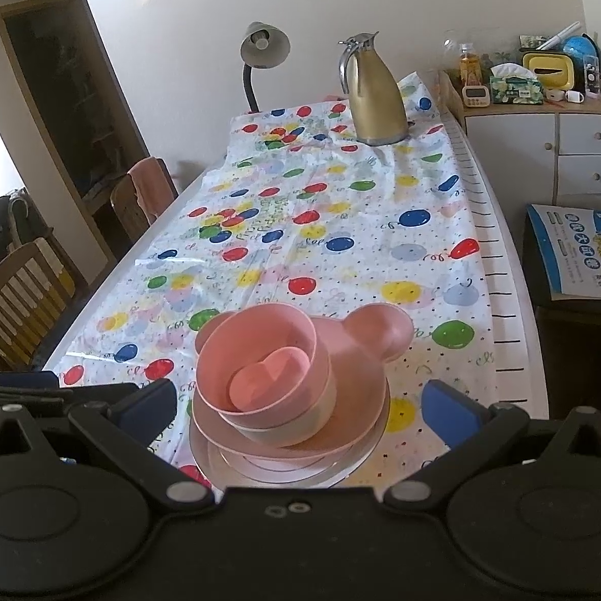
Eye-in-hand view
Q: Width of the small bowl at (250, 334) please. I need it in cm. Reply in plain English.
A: For the small bowl at (250, 334), the width is 11.3 centimeters.
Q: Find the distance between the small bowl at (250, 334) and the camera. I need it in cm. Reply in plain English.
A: The distance between the lens and the small bowl at (250, 334) is 35.3 centimeters.
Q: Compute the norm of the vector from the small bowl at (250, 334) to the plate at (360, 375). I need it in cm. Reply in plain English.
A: Measured in 3D, the distance from the small bowl at (250, 334) to the plate at (360, 375) is 11.1 centimeters.
